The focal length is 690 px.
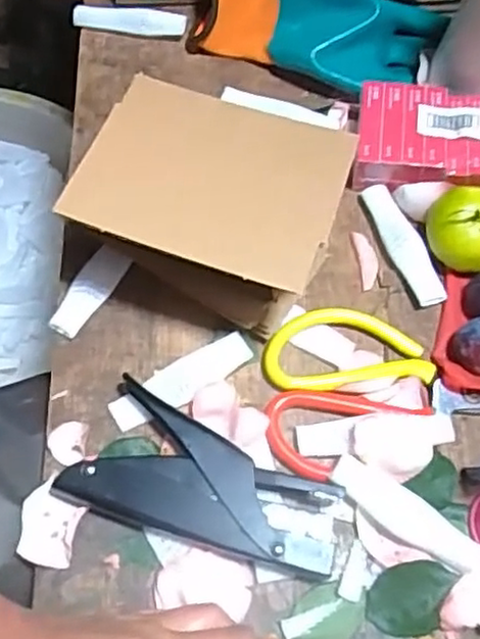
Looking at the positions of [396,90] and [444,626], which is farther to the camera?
[396,90]

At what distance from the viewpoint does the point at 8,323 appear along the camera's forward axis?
99.7 cm

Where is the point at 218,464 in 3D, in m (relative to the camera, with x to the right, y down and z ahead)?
(-0.012, 0.079, 0.386)

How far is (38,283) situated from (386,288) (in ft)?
2.266

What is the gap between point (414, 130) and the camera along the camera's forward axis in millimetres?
458

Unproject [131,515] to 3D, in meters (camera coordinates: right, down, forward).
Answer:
(-0.059, 0.106, 0.383)

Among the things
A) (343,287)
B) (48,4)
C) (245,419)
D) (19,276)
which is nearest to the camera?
(245,419)

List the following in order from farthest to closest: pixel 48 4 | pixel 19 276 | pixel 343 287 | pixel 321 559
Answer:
pixel 48 4, pixel 19 276, pixel 343 287, pixel 321 559

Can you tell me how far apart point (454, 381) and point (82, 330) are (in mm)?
231

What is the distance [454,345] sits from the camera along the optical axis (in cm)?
41.8

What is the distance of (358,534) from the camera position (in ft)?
1.297

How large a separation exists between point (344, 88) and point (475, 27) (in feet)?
0.323

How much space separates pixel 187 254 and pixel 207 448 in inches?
4.30

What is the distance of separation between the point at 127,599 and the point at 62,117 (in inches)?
33.08

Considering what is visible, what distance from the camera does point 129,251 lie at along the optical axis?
448mm

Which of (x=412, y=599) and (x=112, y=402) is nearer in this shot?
(x=412, y=599)

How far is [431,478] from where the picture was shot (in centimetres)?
39.9

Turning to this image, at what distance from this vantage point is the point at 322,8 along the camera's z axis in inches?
19.20

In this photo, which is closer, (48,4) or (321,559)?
(321,559)

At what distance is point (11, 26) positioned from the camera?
154.7 cm

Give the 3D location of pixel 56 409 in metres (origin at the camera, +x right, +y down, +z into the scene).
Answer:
(-0.111, 0.054, 0.426)

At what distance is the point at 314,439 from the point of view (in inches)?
16.16

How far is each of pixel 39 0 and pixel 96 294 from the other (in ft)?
4.466
